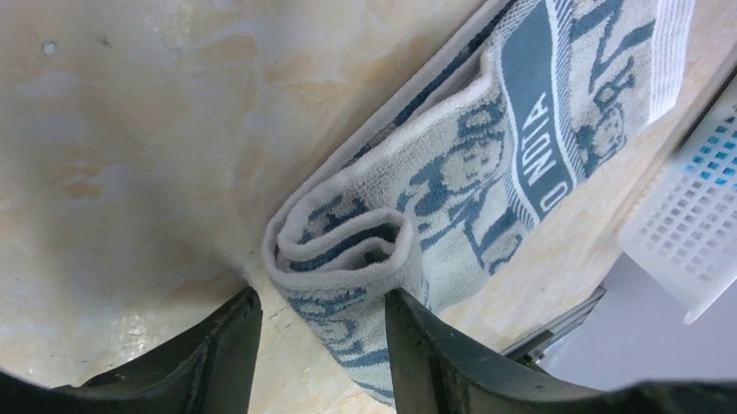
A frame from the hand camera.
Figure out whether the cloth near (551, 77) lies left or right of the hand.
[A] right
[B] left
[A] right
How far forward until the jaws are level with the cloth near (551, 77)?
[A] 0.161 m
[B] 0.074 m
[B] 0.074 m
